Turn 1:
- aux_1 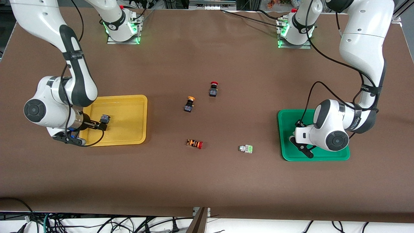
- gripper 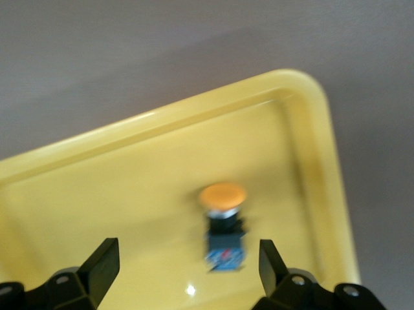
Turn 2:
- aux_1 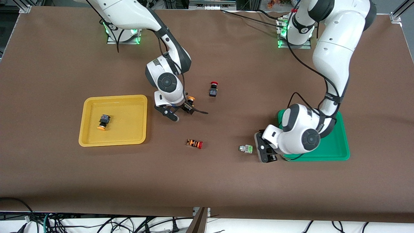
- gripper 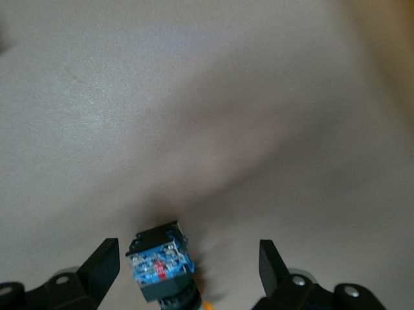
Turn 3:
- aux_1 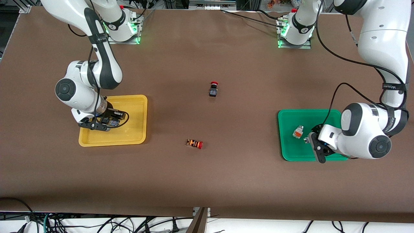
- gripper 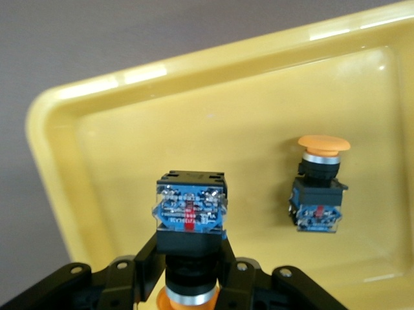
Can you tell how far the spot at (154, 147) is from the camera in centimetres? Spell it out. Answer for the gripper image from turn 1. twenty-three centimetres
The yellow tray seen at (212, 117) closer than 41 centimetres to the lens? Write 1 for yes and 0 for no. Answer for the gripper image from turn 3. 1
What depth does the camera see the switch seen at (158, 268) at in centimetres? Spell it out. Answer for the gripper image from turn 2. sixteen centimetres
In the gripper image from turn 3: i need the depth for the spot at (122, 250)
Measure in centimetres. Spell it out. twenty-five centimetres
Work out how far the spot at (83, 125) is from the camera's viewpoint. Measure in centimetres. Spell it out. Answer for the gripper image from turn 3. twenty-three centimetres
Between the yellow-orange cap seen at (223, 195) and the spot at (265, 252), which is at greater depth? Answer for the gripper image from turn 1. the yellow-orange cap seen at (223, 195)
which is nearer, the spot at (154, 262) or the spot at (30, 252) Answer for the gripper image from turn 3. the spot at (154, 262)
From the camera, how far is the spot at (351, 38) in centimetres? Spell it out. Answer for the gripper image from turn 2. sixteen centimetres
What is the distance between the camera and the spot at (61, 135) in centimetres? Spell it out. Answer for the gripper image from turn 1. twenty-three centimetres
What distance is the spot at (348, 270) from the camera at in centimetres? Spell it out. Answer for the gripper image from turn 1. twenty-four centimetres
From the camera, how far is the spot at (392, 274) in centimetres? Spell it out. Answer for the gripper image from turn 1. twenty-seven centimetres
